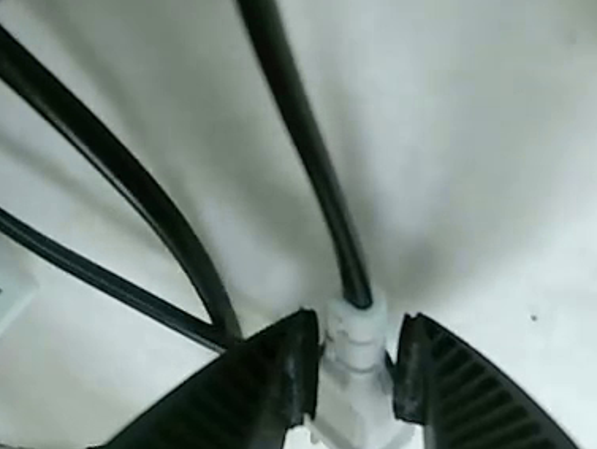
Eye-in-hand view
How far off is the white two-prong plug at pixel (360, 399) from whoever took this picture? 12.9cm.
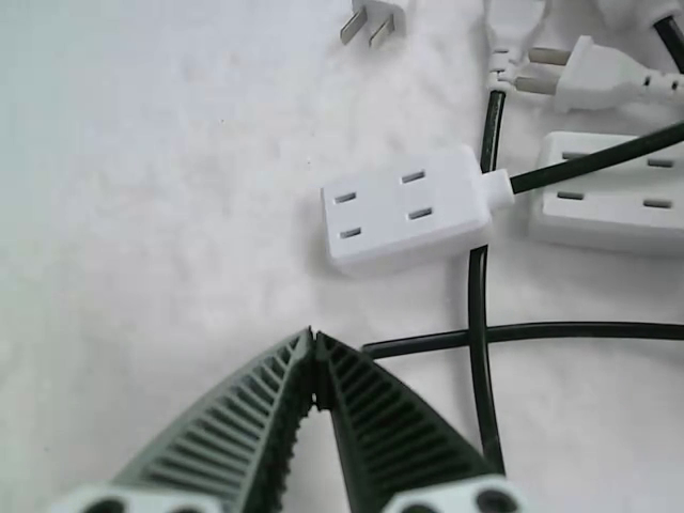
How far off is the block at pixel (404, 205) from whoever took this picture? 13.6cm.
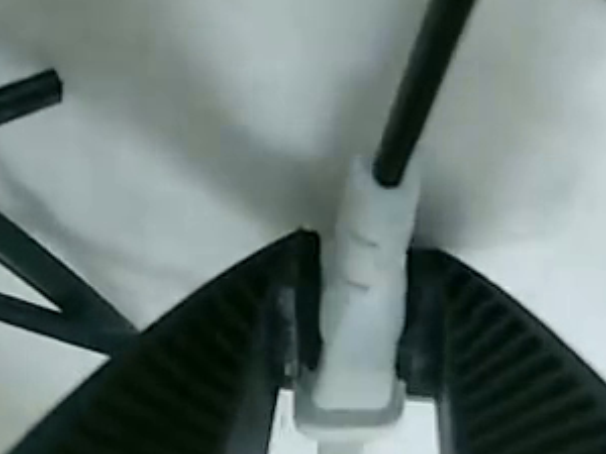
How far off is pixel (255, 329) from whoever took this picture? 11.1cm.
